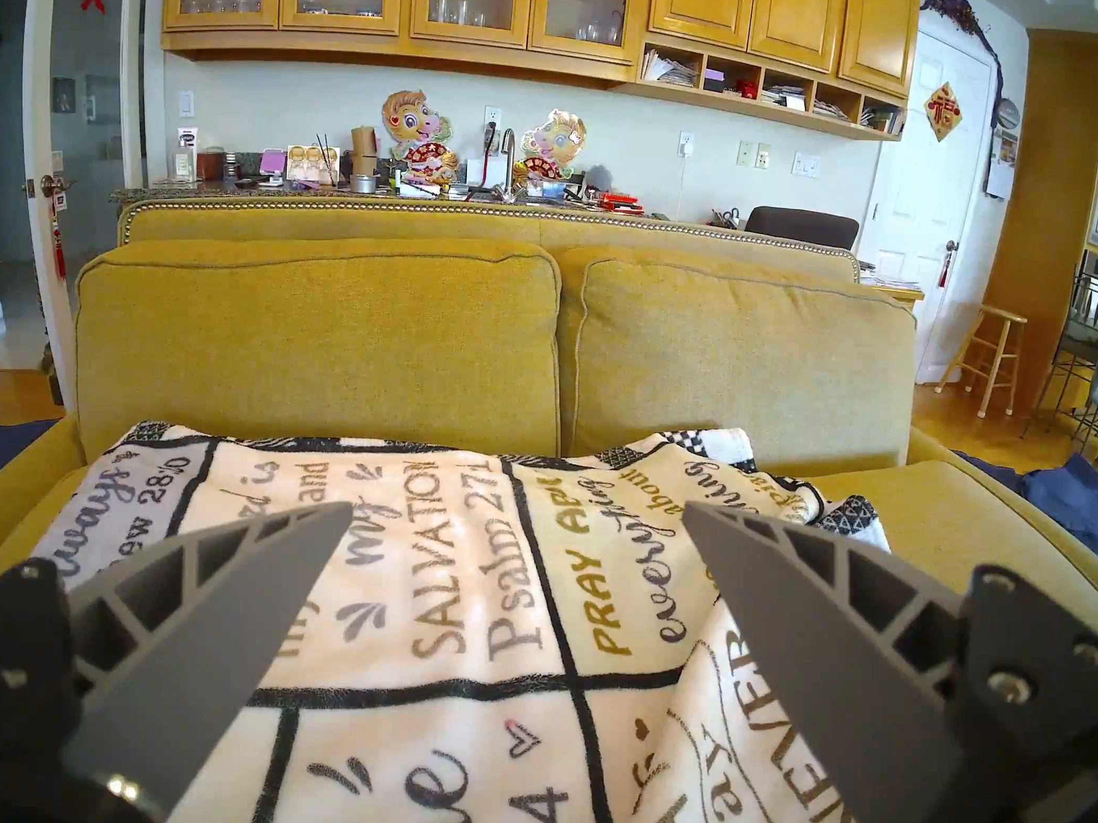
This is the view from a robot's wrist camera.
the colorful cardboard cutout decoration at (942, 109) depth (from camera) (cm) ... 234.6
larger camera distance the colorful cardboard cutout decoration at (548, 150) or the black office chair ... colorful cardboard cutout decoration
